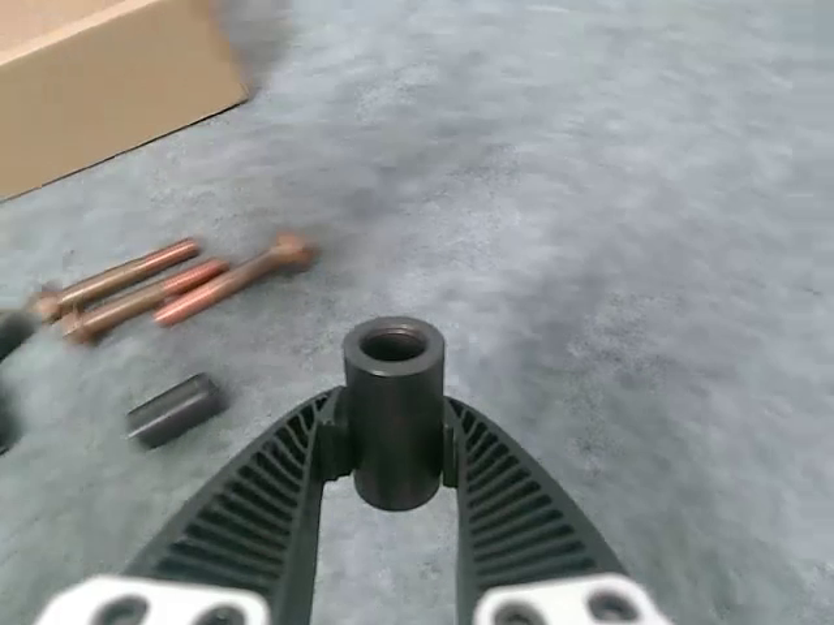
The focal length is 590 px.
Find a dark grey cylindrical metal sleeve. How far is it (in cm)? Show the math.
Pixel: (383, 475)
Edges: (393, 318), (393, 509)
Apparent span = 509 - 318 = 191 px
True span ≈ 4.1 cm
Distance = focal length × true span / apparent span = 590 × 4.1 / 191 = 12.7 cm
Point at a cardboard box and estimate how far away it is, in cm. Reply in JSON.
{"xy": [102, 77], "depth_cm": 26.8}
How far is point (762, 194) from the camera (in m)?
0.257
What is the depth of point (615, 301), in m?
0.244
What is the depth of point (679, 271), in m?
0.246
